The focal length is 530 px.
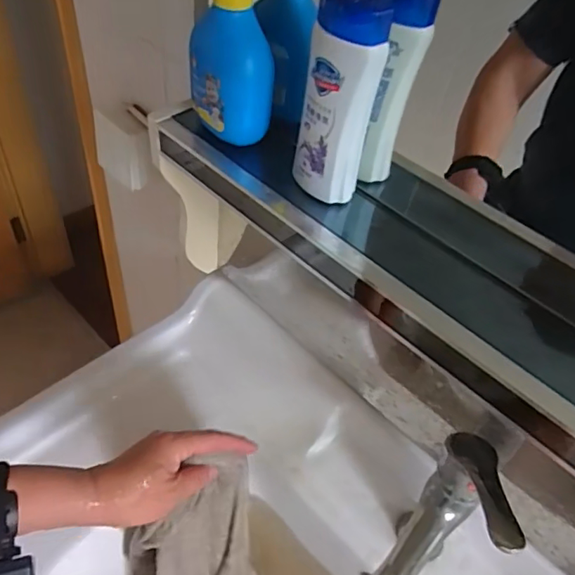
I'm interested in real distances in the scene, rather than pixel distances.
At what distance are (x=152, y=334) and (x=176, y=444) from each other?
0.895ft

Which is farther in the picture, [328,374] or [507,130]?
[507,130]

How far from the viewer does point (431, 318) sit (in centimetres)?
38.0

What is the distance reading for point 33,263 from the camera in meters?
1.654

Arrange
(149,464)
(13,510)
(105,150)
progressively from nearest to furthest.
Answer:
(13,510), (149,464), (105,150)

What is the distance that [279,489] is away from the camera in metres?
0.654

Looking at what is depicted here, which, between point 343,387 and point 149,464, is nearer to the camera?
point 149,464

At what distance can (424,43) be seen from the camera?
0.392 meters

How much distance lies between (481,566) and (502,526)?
0.676 ft

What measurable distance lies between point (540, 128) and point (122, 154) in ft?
2.127

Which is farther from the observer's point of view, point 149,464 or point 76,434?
point 76,434

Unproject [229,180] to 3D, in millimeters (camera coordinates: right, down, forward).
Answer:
(-51, -94, 466)

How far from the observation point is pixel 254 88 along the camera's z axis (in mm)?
452

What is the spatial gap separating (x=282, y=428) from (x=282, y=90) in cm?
39.3

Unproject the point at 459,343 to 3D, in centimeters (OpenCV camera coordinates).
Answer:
(11.6, 3.8, 36.6)

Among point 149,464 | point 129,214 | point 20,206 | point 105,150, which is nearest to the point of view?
point 149,464

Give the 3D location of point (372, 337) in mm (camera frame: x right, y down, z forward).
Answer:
(126, 75, 805)

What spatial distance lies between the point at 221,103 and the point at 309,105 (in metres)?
0.093

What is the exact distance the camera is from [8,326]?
170.1cm

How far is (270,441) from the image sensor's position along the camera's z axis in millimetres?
661

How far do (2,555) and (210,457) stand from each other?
0.179m

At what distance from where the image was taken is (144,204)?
798 mm

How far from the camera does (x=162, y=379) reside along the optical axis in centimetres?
69.7
